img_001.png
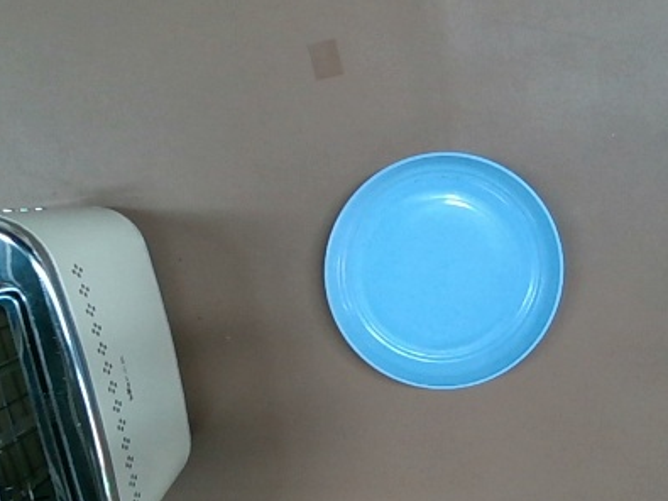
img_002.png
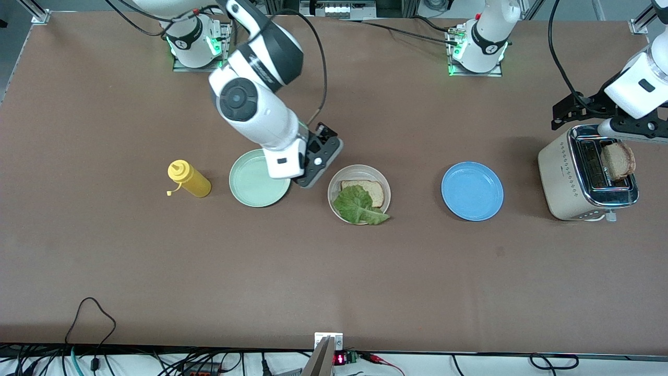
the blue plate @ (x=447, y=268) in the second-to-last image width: 7.9 inches
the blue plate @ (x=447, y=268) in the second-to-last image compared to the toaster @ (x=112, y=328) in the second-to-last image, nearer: The toaster
